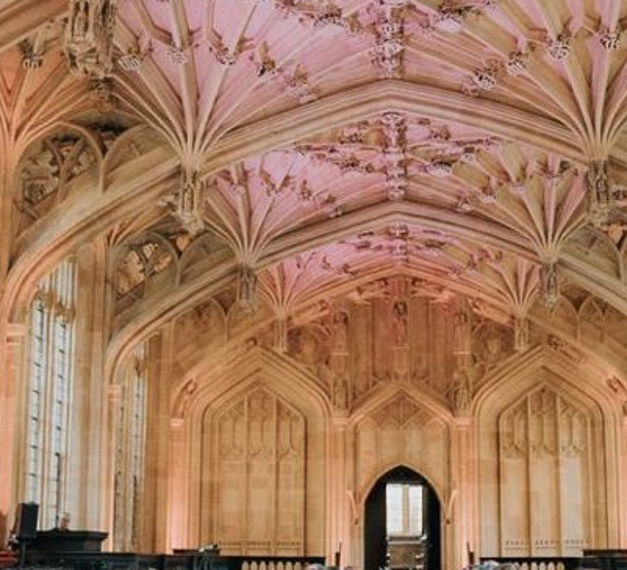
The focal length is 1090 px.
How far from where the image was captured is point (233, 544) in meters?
23.5

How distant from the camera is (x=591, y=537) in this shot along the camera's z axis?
2309cm

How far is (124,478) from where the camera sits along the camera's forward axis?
21.1 meters

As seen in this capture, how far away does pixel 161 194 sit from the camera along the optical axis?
15.7 m

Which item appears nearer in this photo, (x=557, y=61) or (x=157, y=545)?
(x=557, y=61)

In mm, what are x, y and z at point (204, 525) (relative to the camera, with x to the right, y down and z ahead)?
(-2401, 5271, 23540)

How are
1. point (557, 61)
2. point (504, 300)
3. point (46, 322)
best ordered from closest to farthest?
point (557, 61) < point (46, 322) < point (504, 300)

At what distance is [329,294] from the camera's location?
23.0m

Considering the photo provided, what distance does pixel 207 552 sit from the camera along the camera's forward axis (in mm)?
17518

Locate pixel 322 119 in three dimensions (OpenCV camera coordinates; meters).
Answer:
(0.13, -2.30, 15.46)

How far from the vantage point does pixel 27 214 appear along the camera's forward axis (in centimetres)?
1556

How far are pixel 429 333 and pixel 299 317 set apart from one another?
2.97 m

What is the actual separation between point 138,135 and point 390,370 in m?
10.2

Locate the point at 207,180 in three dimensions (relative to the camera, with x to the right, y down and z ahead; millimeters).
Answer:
(-1595, -1560, 16557)

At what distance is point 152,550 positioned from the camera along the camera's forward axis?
22.1 meters

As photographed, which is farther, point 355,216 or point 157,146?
point 355,216

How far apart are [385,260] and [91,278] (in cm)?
668

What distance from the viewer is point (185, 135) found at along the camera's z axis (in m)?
15.0

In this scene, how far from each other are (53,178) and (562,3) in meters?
7.45

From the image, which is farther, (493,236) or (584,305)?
(584,305)

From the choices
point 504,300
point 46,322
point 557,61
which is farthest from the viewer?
point 504,300

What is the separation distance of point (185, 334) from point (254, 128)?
8.73 meters

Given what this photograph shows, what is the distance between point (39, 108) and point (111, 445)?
261 inches
